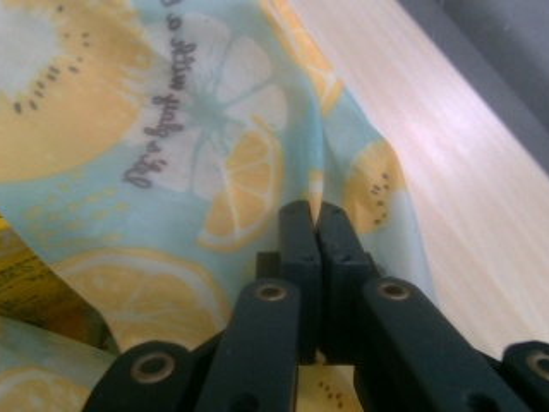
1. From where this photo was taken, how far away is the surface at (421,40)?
32 centimeters
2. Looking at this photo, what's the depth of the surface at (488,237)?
26 centimeters
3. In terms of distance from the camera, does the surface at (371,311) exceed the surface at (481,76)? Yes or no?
No
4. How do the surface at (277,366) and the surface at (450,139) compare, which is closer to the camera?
The surface at (277,366)
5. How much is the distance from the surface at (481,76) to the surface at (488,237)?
170 centimeters
